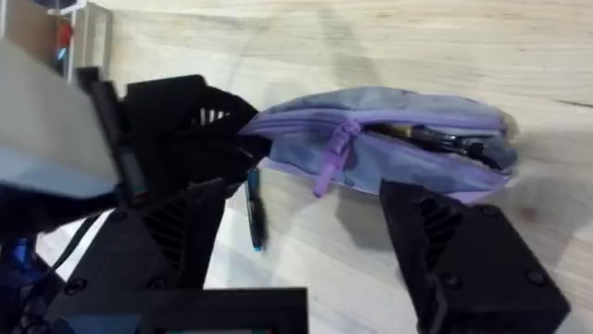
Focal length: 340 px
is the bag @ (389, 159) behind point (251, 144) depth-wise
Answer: No.
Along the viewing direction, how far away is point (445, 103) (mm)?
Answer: About 228 mm.
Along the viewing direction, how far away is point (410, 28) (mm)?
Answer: About 307 mm.
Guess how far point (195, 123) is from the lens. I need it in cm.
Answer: About 23.9 cm.
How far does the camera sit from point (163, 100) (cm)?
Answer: About 22.7 cm.
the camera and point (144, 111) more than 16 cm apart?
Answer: Yes.
